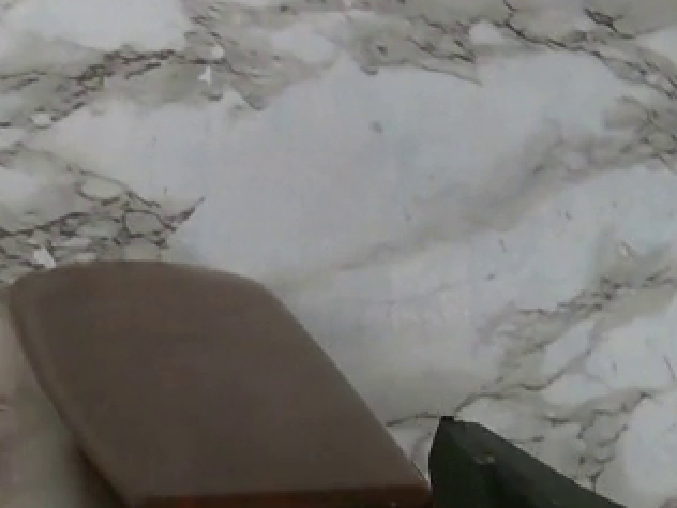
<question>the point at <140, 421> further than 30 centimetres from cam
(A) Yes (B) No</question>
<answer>B</answer>
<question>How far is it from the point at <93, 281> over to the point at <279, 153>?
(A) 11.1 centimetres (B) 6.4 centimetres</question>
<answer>A</answer>
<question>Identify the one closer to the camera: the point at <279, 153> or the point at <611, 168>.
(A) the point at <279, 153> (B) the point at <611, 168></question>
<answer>A</answer>
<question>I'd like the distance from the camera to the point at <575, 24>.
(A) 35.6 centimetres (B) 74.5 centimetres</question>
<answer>A</answer>
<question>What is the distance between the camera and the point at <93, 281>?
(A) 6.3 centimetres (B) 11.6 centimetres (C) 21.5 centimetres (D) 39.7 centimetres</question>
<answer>C</answer>
